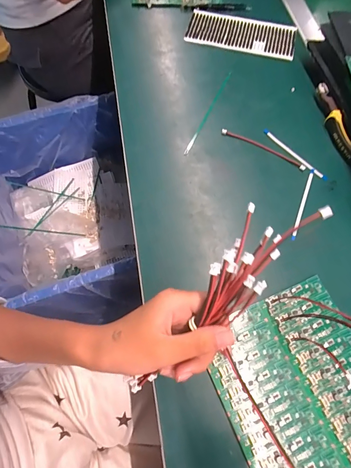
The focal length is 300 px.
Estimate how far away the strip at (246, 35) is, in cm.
55.5
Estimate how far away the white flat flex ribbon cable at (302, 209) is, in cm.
41.9
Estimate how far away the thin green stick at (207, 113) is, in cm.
48.3
